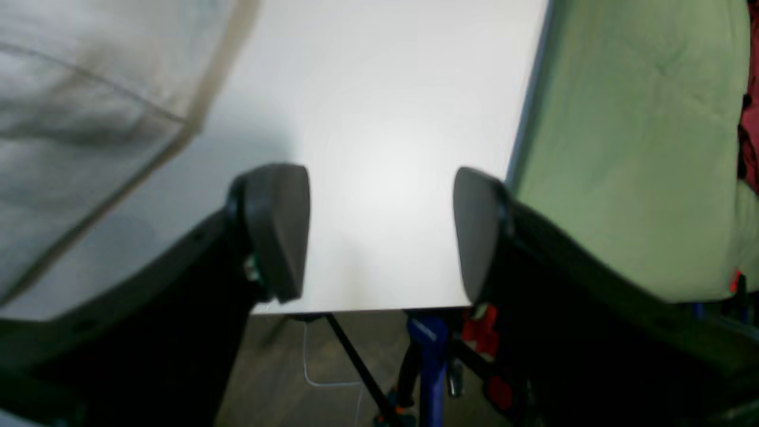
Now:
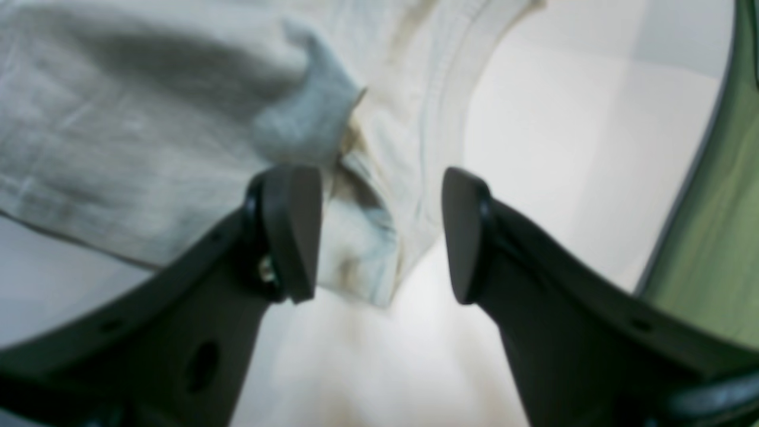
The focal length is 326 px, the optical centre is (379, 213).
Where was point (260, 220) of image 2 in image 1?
on the gripper
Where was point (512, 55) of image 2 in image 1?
out of view
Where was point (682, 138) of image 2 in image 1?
out of view
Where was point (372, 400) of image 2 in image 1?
[247, 114]
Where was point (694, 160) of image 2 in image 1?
out of view
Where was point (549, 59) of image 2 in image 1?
out of view
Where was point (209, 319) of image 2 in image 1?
on the gripper
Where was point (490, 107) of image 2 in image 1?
out of view
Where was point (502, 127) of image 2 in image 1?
out of view
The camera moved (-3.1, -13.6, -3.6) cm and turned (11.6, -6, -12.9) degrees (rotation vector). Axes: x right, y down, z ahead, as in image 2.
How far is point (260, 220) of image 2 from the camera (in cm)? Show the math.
Same point in image 1: it moves with the camera, so can't triangulate
Depth ≈ 8.1 cm
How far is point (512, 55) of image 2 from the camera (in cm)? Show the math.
Same point in image 1: out of view, so can't triangulate
Depth ≈ 19.5 cm
